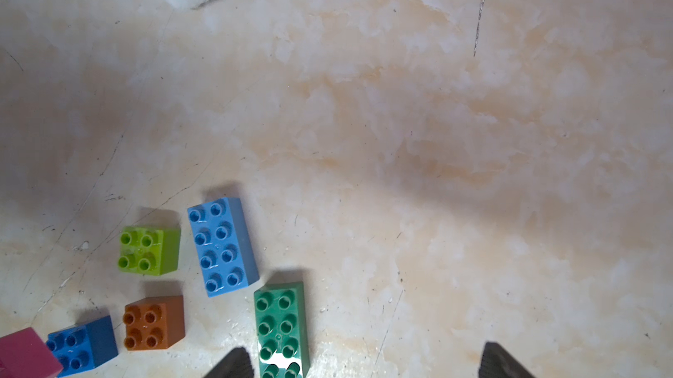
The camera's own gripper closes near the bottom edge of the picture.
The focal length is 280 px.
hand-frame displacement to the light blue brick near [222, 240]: 10.2 cm left, 2.2 cm down and 11.0 cm forward
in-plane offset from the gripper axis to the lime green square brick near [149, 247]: 15.7 cm left and 2.7 cm down
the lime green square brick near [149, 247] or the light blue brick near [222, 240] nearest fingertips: light blue brick
